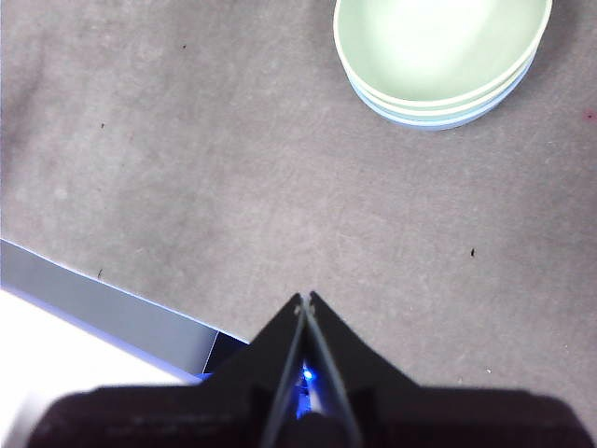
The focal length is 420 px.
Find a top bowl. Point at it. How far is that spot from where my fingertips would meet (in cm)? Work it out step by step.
Where the fingertips would meet: at (305, 303), depth ≈ 13.4 cm
Top bowl: at (417, 53), depth ≈ 36.0 cm
Ahead = object depth − fingertip depth = 36.0 − 13.4 = 22.6 cm
Right of the fingertips ≈ 9.5 cm
Down from the fingertips ≈ -17.0 cm
Total distance = √(ahead² + right² + down²) = √(22.6² + 9.5² + (-17.0)²) = 29.8 cm
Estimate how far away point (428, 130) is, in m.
0.347
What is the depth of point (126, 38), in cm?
46.3
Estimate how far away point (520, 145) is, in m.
0.326
